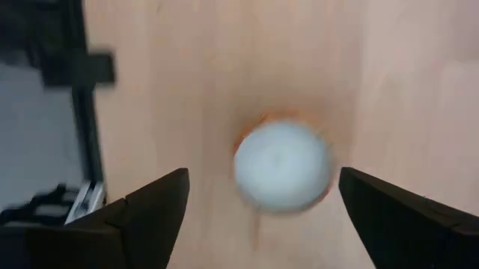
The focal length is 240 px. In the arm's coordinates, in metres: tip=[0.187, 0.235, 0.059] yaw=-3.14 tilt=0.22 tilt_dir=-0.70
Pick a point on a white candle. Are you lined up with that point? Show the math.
White candle: at (283, 166)
Going straight down, the gripper lands at: (268, 155)
Error right in the picture ≈ 0.008 m
Error up in the picture ≈ -0.007 m
Picture right, in the arm's axes = (cos(yaw), sin(yaw)) = (cos(-3.14), sin(-3.14)) = (-1.000, -0.002)
Picture up, in the arm's axes = (-sin(yaw), cos(yaw)) = (0.002, -1.000)
Move = error right × picture right + error up × picture up = 0.008 × (-1.000, -0.002) + (-0.007) × (0.002, -1.000) = (-0.008, 0.007) m
New position = tip + move = (0.187, 0.235) + (-0.008, 0.007) = (0.179, 0.242) m
Distance to move = √((-0.008)² + 0.007²) = 0.011 m
Lined up (within 0.02 m)? 0.011 < 0.02, so yes
